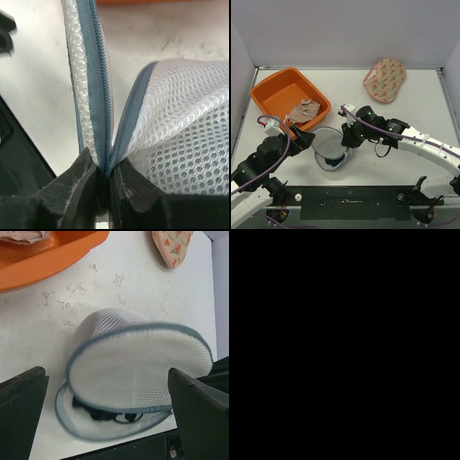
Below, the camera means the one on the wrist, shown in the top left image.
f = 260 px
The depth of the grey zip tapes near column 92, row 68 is 12.0 centimeters.
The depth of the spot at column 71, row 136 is 40.1 centimeters.
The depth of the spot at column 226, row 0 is 35.8 centimeters.
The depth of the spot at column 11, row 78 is 45.2 centimeters.
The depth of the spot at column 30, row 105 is 43.3 centimeters.
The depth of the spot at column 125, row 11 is 40.1 centimeters.
